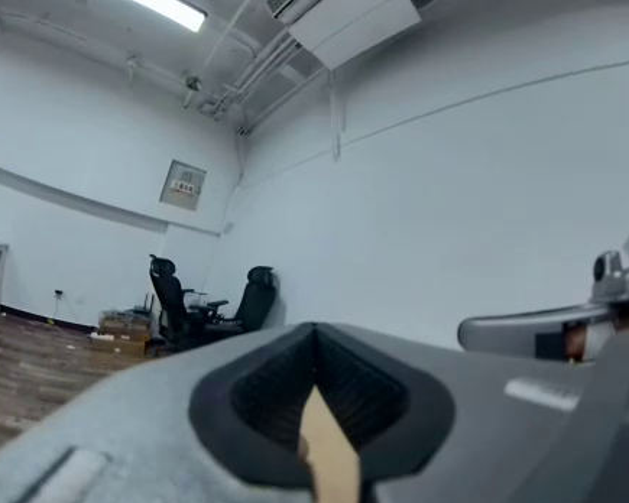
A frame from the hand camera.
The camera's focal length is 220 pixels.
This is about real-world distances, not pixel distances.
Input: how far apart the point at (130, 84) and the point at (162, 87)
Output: 0.406 m
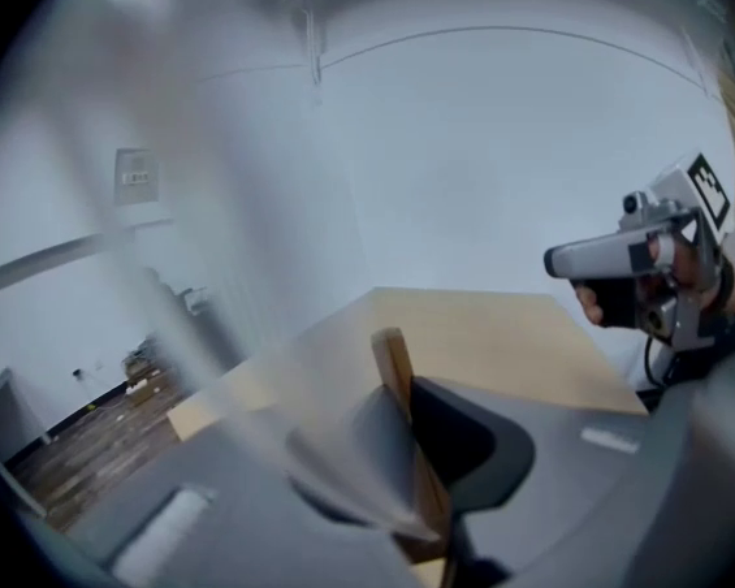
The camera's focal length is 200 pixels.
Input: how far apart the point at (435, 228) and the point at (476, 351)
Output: 0.588 m
